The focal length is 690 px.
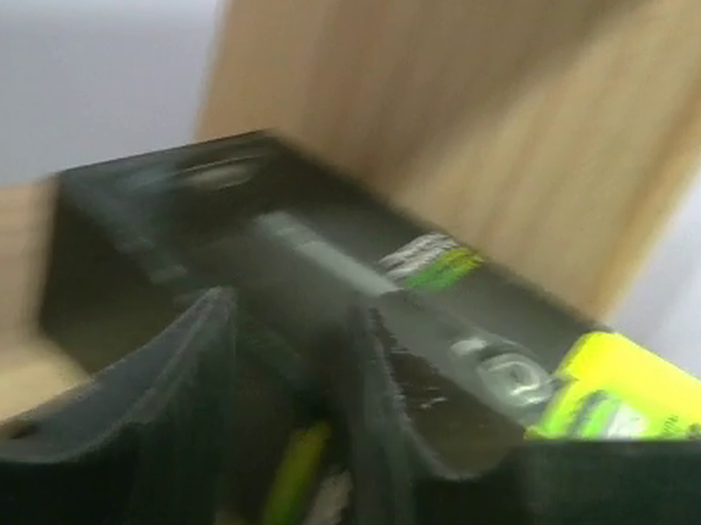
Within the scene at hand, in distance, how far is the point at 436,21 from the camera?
0.781ft

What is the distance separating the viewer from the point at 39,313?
212 millimetres

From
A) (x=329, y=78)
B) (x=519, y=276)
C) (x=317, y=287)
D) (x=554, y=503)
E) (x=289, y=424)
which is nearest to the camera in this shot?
(x=554, y=503)

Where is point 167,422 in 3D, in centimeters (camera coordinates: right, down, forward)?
(-2.1, 1.9, 8.0)

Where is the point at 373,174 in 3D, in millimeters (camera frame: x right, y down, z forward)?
(9, -35, 269)

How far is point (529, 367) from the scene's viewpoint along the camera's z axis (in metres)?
0.177

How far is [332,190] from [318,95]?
0.066 m

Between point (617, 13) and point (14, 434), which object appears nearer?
point (14, 434)

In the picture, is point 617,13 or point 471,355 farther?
point 617,13

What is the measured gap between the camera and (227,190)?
21.5cm

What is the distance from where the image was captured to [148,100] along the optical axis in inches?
20.57

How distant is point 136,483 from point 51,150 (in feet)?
1.566

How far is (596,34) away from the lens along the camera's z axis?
0.205 metres

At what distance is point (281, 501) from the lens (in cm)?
17.3

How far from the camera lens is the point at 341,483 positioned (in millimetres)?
164

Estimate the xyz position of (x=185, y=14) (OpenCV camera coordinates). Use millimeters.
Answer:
(-124, -187, 503)

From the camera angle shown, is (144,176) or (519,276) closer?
(144,176)

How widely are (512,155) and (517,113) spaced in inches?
0.55

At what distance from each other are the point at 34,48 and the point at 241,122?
0.720ft

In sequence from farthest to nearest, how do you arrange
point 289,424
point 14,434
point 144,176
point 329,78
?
point 329,78, point 144,176, point 289,424, point 14,434

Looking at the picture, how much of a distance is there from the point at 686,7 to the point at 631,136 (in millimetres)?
38

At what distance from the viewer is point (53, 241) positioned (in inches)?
7.96
